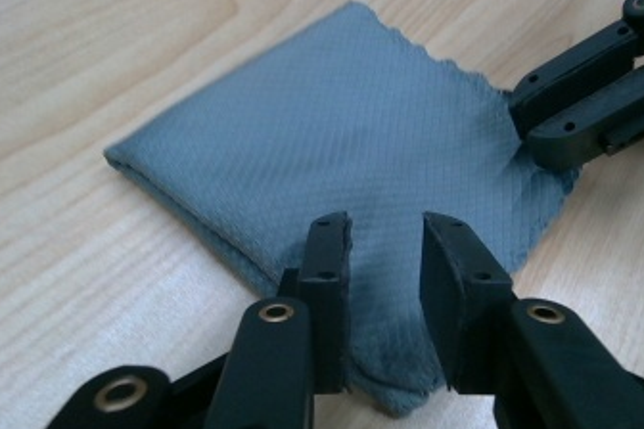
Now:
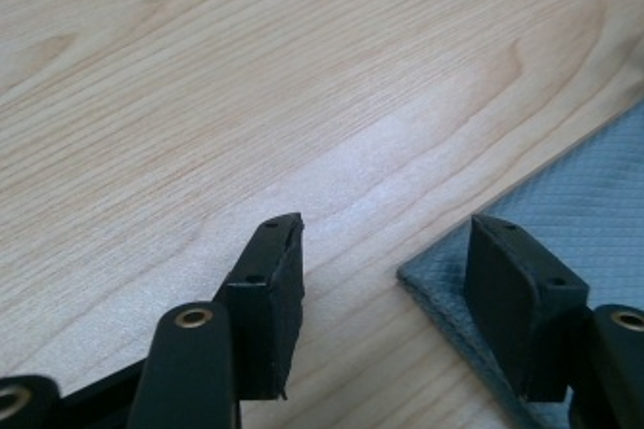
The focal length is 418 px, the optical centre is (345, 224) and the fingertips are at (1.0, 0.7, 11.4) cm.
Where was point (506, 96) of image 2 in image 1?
[222, 31]
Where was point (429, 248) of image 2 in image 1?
[139, 130]
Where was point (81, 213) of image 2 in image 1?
out of view
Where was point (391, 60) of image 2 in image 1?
[119, 12]
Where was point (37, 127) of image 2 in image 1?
out of view
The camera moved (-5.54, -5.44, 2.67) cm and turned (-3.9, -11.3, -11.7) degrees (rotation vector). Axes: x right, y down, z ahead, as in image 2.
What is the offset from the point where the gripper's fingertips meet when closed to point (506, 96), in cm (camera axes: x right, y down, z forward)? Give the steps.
Same point in image 1: (222, 31)
Lens distortion: small
Corrected for the turn = (222, 31) rotated by (3.9, 11.3, 11.7) degrees = (349, -11)
Disparity in x = 349 − 506 = -157 px
Pixels from centre = 349 − 345 = 4 px
Depth = (focal length × move right − pixels from centre × move ahead) ÷ disparity = (418 × (-5.54) − 4 × 2.67) ÷ (-157) = (-2315.72 − 10.68) ÷ (-157) = -2326.4 ÷ (-157) = 14.8 cm
Right of the camera = (x − centre x) × depth ÷ focal length = (506 − 345) × 14.8 ÷ 418 = 5.7 cm
Down from the camera = (y − centre y) × depth ÷ focal length = (96 − 224) × 14.8 ÷ 418 = -4.5 cm
From the fingertips = (right, down, depth) − fingertips = (5.7, -4.5, 14.8) − (1.0, 0.7, 11.4) = (4.7, -5.2, 3.4) cm
If I closed now, would that point be between the fingertips? no
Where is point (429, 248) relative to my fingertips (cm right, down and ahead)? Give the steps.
Same point in image 1: (139, 130)
Lens distortion: small
Corrected for the turn = (139, 130) rotated by (3.9, 11.3, 11.7) degrees = (254, 77)
Disparity in x = 254 − 429 = -175 px
Pixels from centre = 254 − 345 = -91 px
Depth = (focal length × move right − pixels from centre × move ahead) ÷ disparity = (418 × (-5.54) − (-91) × 2.67) ÷ (-175) = (-2315.72 − (-242.97)) ÷ (-175) = -2072.75 ÷ (-175) = 11.8 cm
Right of the camera = (x − centre x) × depth ÷ focal length = (429 − 345) × 11.8 ÷ 418 = 2.4 cm
Down from the camera = (y − centre y) × depth ÷ focal length = (248 − 224) × 11.8 ÷ 418 = 0.7 cm
From the fingertips = (right, down, depth) − fingertips = (2.4, 0.7, 11.8) − (1.0, 0.7, 11.4) = (1.4, 0.0, 0.4) cm
If I closed now, would that point be between the fingertips? maybe
